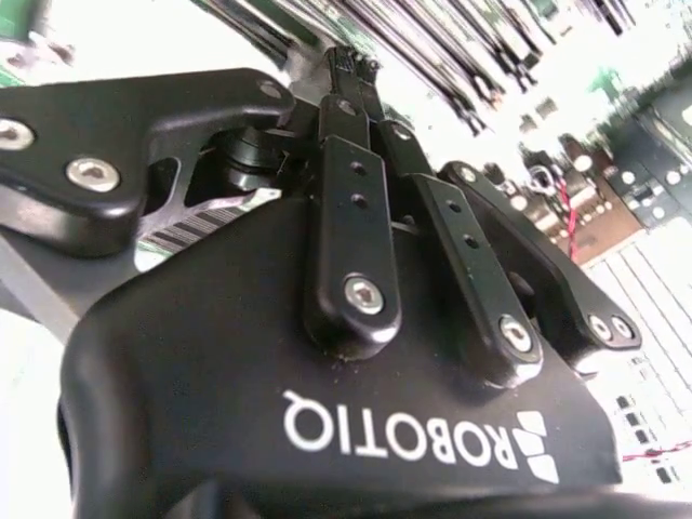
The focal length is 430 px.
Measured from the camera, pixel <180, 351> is 61 mm away.
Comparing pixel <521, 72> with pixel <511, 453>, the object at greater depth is pixel <521, 72>.
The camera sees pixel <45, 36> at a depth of 121 mm.
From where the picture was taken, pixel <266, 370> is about 64 mm away.
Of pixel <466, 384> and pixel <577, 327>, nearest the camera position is pixel <466, 384>.
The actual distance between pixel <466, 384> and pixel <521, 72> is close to 110 mm.
